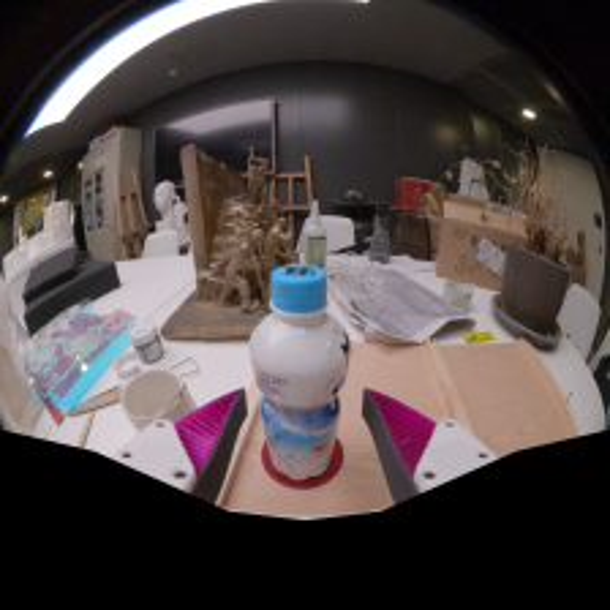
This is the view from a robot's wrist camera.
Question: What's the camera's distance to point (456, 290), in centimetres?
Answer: Roughly 54.1 centimetres from the viewpoint.

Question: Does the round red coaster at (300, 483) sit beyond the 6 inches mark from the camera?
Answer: Yes

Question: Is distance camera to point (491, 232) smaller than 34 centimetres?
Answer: No

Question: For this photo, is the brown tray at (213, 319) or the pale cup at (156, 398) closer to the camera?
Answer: It's the pale cup.

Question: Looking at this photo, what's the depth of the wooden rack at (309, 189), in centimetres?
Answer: Around 212.3 centimetres.

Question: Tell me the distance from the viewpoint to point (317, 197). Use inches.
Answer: 86.8 inches or so.

